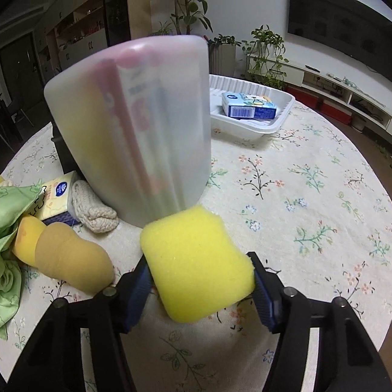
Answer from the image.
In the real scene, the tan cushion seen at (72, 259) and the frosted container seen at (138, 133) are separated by eight centimetres, point to point.
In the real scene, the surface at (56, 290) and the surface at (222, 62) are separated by one hundred ninety-two centimetres, point to point.
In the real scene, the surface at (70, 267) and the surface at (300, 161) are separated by twenty-four centimetres, point to point.
